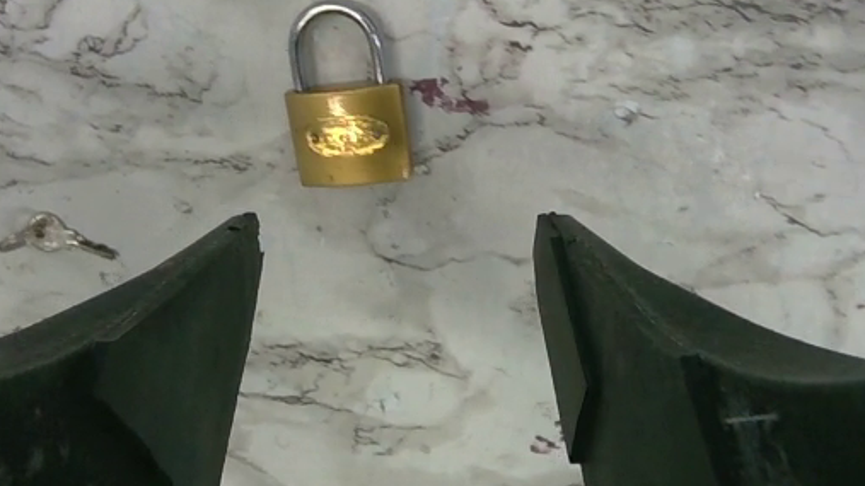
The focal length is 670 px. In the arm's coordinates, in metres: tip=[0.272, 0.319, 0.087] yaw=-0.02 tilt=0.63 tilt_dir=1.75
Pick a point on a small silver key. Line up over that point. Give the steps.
Small silver key: at (48, 234)
Going straight down, the gripper lands at: (441, 150)
Gap right in the image ≈ -0.147 m
Gap up in the image ≈ -0.035 m
Image right, in the arm's axes = (cos(yaw), sin(yaw)) = (cos(-0.02), sin(-0.02)) = (1.000, -0.020)
Image up, in the arm's axes = (-sin(yaw), cos(yaw)) = (0.020, 1.000)
Move = gap right · image right + gap up · image up = -0.147 · (1.000, -0.020) + (-0.035) · (0.020, 1.000) = (-0.148, -0.032) m
Target = tip + move = (0.272, 0.319) + (-0.148, -0.032) = (0.124, 0.287) m
Distance to move = √((-0.148)² + (-0.032)²) = 0.151 m
Lined up to begin with (within 0.02 m)? 0.151 ≥ 0.02, so no
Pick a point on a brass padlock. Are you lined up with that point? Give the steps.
Brass padlock: at (350, 137)
Going straight down, the gripper lands at: (441, 150)
Gap right in the image ≈ -0.026 m
Gap up in the image ≈ 0.007 m
Image right, in the arm's axes = (cos(yaw), sin(yaw)) = (cos(-0.02), sin(-0.02)) = (1.000, -0.020)
Image up, in the arm's axes = (-sin(yaw), cos(yaw)) = (0.020, 1.000)
Move = gap right · image right + gap up · image up = -0.026 · (1.000, -0.020) + 0.007 · (0.020, 1.000) = (-0.026, 0.008) m
Target = tip + move = (0.272, 0.319) + (-0.026, 0.008) = (0.246, 0.327) m
Distance to move = √((-0.026)² + 0.008²) = 0.027 m
Lined up (within 0.02 m)? 0.027 ≥ 0.02, so no
